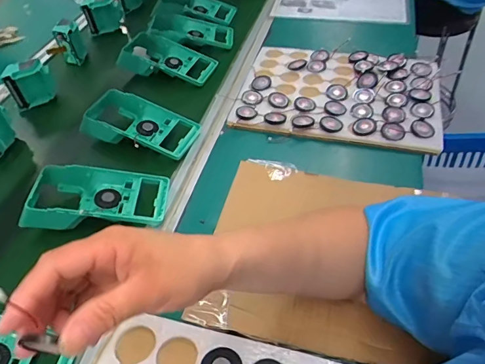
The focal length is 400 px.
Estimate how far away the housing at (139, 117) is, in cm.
65.3
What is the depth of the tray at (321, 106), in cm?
68.2
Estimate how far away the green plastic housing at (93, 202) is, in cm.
53.6
